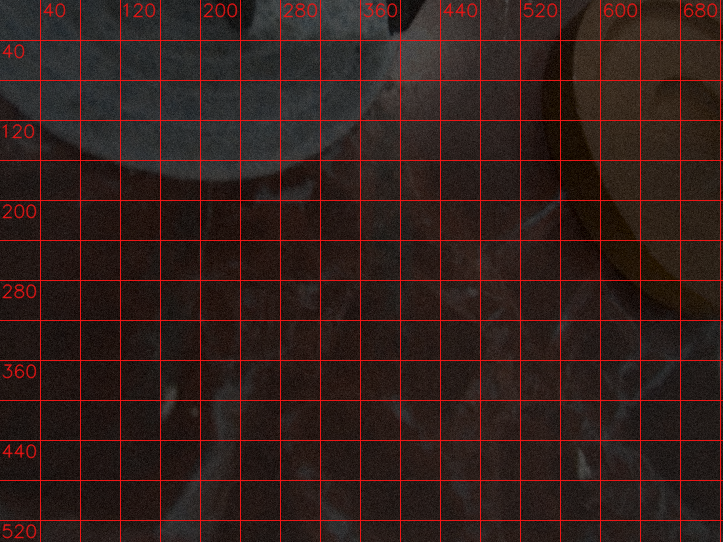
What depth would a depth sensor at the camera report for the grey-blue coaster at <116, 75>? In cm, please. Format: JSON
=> {"value_cm": 7.9}
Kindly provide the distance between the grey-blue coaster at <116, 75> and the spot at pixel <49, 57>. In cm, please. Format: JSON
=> {"value_cm": 1.4}
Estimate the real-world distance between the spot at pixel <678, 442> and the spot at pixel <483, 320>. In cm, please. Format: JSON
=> {"value_cm": 6.8}
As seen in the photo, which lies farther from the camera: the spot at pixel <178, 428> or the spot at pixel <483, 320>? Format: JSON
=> {"value": "spot at pixel <483, 320>"}
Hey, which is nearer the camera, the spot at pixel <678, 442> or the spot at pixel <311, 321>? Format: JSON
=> {"value": "spot at pixel <311, 321>"}
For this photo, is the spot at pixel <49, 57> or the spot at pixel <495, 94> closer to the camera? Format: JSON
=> {"value": "spot at pixel <49, 57>"}
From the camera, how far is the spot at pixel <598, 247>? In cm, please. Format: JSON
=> {"value_cm": 12.4}
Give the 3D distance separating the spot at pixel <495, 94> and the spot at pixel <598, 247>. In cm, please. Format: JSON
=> {"value_cm": 5.3}
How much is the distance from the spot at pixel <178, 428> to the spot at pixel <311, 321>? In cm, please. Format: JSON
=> {"value_cm": 3.4}
